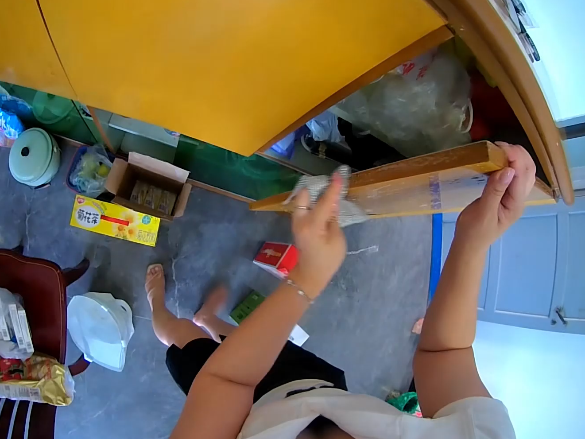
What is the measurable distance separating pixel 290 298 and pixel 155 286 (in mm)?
877

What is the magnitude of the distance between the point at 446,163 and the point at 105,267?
123.6 cm

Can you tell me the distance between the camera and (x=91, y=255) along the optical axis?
0.907 meters

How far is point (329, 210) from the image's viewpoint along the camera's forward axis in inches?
12.11

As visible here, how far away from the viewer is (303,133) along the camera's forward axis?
623 millimetres

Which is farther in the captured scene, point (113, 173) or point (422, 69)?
point (113, 173)

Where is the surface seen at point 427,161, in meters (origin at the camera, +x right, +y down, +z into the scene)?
(0.113, -0.047, 0.205)

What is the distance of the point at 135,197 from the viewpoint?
38.73 inches

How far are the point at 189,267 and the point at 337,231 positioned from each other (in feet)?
3.245

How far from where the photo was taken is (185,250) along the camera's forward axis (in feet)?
3.763

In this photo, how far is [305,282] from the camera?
316mm

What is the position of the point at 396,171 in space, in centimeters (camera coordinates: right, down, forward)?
(9.7, -4.4, 23.9)

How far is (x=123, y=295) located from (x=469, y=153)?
1279 mm

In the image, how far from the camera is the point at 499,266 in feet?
4.463

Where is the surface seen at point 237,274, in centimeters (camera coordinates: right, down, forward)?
(-25.4, 25.6, 122.6)

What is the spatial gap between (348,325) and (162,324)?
1.093m

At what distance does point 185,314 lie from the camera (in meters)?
1.091

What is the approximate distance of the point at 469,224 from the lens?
0.214 metres

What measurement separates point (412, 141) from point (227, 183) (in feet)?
3.071
